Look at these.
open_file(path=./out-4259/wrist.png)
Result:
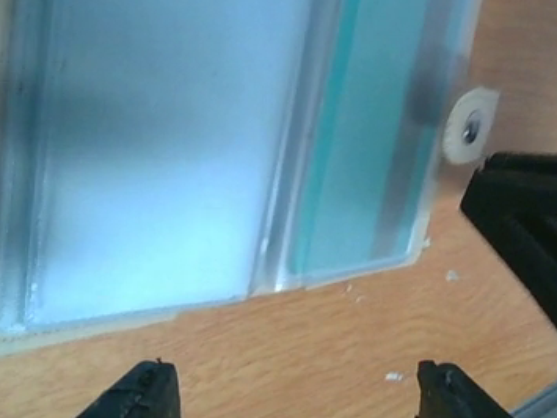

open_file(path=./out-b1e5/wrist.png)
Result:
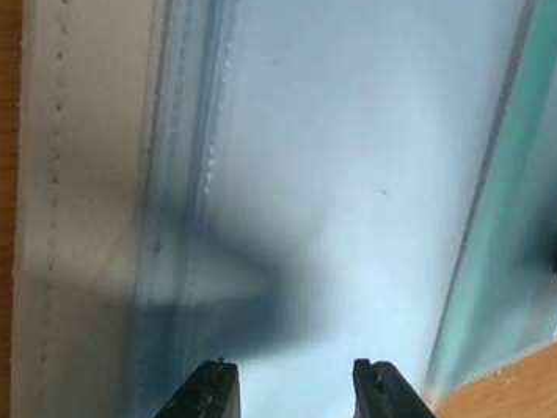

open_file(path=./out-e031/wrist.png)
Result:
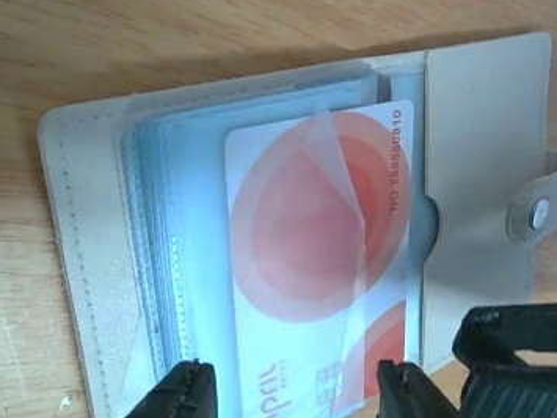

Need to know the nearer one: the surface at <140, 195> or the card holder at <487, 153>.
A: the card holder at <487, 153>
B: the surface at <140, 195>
B
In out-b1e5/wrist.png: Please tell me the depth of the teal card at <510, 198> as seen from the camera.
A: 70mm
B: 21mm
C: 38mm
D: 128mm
D
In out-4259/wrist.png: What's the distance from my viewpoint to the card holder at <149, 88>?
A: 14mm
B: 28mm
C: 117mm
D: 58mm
C
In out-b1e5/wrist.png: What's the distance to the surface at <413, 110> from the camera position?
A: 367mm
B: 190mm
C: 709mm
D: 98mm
D
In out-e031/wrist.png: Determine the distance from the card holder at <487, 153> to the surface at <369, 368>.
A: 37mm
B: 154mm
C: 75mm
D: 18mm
C
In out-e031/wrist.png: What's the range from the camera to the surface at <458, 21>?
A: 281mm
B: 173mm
B
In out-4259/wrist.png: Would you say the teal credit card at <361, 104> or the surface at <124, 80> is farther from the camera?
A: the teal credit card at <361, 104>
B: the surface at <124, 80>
A
